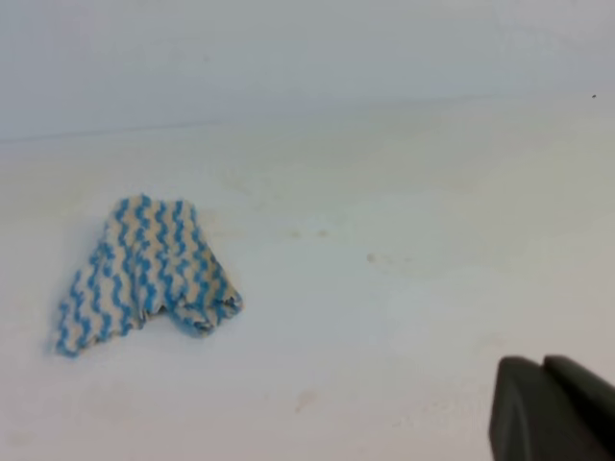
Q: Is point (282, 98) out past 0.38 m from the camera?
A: Yes.
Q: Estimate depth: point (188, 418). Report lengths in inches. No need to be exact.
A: Approx. 12 in.
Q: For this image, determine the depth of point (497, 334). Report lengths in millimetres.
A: Approx. 322 mm.
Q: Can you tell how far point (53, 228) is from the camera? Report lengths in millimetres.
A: Approx. 466 mm.
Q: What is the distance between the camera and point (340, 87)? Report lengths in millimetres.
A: Approx. 567 mm.
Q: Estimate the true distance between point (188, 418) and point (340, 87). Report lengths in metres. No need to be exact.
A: Approx. 0.37 m.
